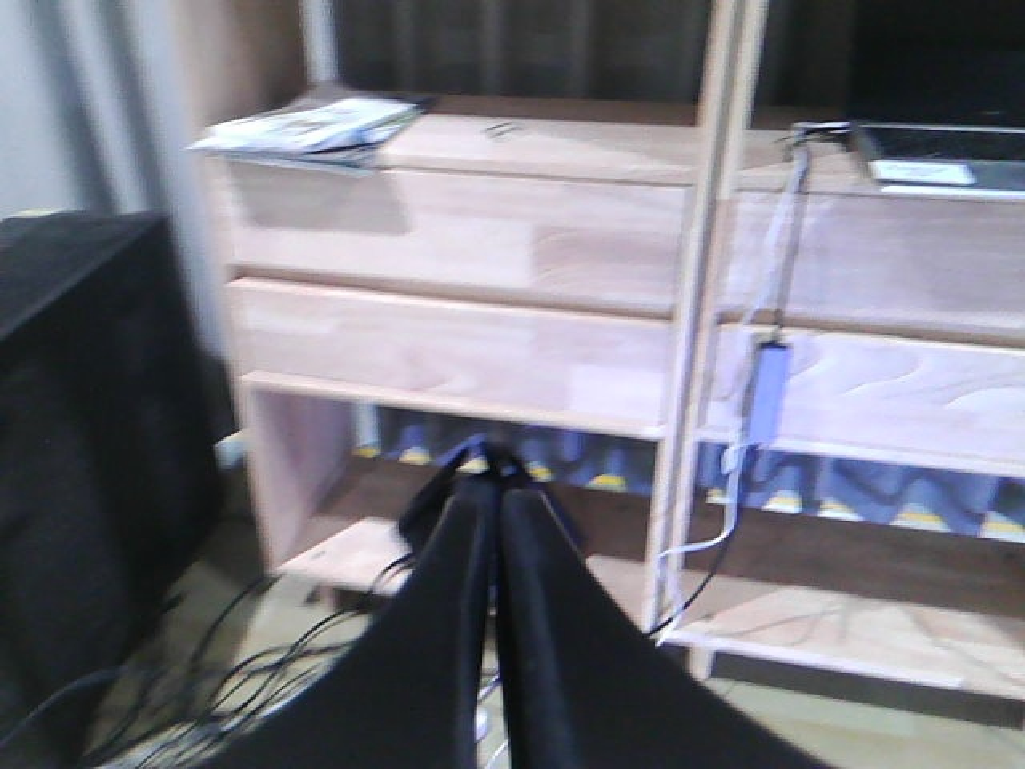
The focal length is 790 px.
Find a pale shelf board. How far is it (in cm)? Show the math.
Position in the image: (279, 383)
Edge pixels: (240, 378), (663, 432)
Size in the image = sqrt((663 - 240)^2 + (432 - 378)^2) = 426 px
Real size ≈ 56.0 cm
Depth = focal length * real size / size in the image = 790 * 56.0 / 426 = 103.8 cm
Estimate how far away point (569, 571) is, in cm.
9.2
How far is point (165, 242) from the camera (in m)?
1.25
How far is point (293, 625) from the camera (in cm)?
127.6
